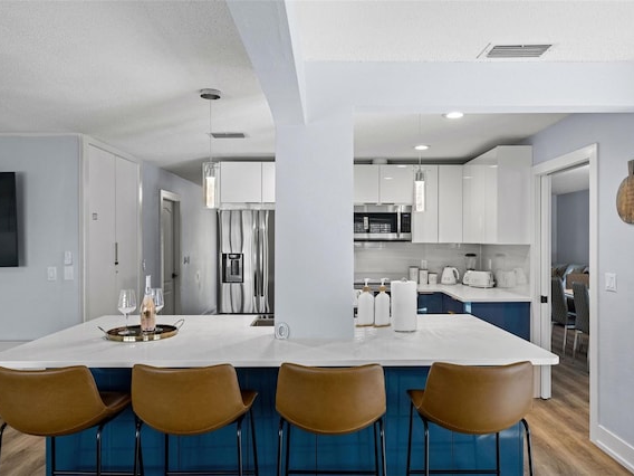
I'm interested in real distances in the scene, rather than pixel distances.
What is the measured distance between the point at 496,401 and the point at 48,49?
2.68m

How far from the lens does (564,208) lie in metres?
9.88

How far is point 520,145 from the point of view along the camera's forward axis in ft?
14.4

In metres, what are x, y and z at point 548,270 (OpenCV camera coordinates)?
(2.08, 0.30, 4.09)

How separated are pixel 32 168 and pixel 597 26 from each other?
4286mm

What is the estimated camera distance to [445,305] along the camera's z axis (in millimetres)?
4867

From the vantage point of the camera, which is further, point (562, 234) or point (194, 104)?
point (562, 234)

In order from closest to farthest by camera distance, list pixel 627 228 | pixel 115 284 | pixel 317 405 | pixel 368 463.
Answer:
pixel 317 405
pixel 368 463
pixel 627 228
pixel 115 284

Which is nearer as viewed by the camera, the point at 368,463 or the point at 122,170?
the point at 368,463

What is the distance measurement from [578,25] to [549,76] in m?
0.47

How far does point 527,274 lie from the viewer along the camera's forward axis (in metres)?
4.28

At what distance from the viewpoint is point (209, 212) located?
8.05 metres

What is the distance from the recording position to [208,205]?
302 cm

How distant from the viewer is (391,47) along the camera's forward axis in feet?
7.69

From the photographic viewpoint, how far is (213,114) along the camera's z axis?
3.57m

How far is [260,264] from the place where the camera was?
5479 mm

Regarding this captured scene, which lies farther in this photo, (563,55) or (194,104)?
(194,104)

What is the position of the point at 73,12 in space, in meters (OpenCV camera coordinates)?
(-1.04, -0.96, 1.98)

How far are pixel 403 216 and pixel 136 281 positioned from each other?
124 inches

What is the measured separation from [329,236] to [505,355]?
108 cm

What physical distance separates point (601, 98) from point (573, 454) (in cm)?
223

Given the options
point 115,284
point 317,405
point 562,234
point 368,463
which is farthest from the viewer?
point 562,234

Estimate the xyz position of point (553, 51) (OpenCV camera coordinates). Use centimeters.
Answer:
(123, -97, 237)
